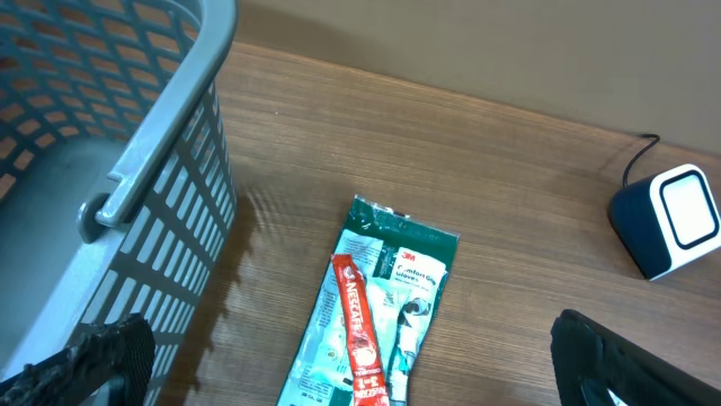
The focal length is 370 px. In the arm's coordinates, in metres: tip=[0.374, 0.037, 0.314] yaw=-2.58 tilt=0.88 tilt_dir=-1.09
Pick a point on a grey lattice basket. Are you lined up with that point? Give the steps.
Grey lattice basket: pixel (118, 201)
Spot straight below the gripper: (331, 357)
Error right in the image ≈ -0.096 m
Error up in the image ≈ 0.052 m
Image right, in the arm's axes = (cos(yaw), sin(yaw)) = (cos(-2.58), sin(-2.58)) = (-0.846, -0.533)
Image up, in the arm's axes = (-sin(yaw), cos(yaw)) = (0.533, -0.846)
Move = error right × image right + error up × image up = -0.096 × (-0.846, -0.533) + 0.052 × (0.533, -0.846) = (0.109, 0.007) m
Goal = tip + move = (0.374, 0.037) + (0.109, 0.007) = (0.483, 0.044) m
Length of the move = √(0.109² + 0.007²) = 0.109 m
Lined up (within 0.02 m)? 0.109 ≥ 0.02, so no
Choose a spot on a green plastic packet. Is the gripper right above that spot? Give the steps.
Green plastic packet: pixel (401, 249)
Spot straight below the gripper: (331, 357)
Error right in the image ≈ 0.078 m
Error up in the image ≈ 0.120 m
Image right, in the arm's axes = (cos(yaw), sin(yaw)) = (cos(-2.58), sin(-2.58)) = (-0.846, -0.533)
Image up, in the arm's axes = (-sin(yaw), cos(yaw)) = (0.533, -0.846)
Move = error right × image right + error up × image up = 0.078 × (-0.846, -0.533) + 0.120 × (0.533, -0.846) = (-0.002, -0.143) m
Goal = tip + move = (0.374, 0.037) + (-0.002, -0.143) = (0.372, -0.106) m
Length of the move = √((-0.002)² + (-0.143)²) = 0.143 m
Lined up (within 0.02 m)? 0.143 ≥ 0.02, so no
